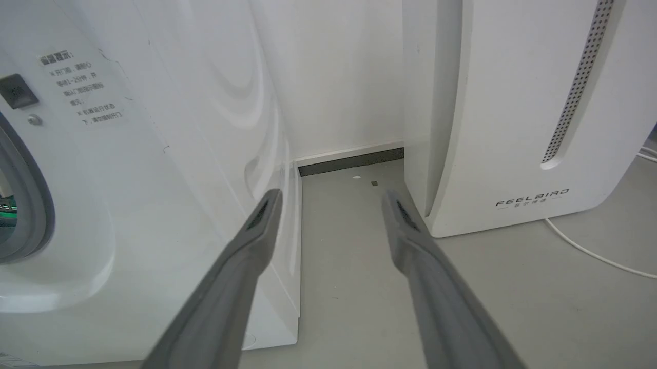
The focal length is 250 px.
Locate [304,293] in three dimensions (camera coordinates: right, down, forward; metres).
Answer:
(-0.049, 0.235, 0.529)

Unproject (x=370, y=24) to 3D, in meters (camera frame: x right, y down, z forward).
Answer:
(0.101, -0.375, 0.595)

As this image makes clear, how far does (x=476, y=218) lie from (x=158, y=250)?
55.4 cm

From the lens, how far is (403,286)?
51.0 centimetres

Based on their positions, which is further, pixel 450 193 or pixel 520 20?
pixel 450 193

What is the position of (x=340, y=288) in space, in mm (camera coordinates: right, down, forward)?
(26, 223, 527)

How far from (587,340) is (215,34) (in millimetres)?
715

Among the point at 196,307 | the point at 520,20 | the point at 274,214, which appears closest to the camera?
the point at 196,307

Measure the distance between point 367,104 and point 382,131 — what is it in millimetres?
102

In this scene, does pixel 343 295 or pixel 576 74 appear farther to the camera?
pixel 343 295

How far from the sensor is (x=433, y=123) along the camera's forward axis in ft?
1.39

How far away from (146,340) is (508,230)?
2.427 feet

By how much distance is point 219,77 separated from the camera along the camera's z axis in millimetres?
308

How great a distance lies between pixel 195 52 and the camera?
0.844ft

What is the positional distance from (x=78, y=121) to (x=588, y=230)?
824 mm

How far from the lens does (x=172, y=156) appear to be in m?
0.19

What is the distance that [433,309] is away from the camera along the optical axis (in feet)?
0.21

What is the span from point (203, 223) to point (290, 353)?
342 millimetres

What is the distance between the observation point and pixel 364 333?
17.78 inches

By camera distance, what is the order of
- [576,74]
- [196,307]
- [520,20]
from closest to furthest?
[196,307], [520,20], [576,74]

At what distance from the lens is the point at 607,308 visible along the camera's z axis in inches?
15.84

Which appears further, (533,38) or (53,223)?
(533,38)

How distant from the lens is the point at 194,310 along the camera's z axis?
6.2 cm
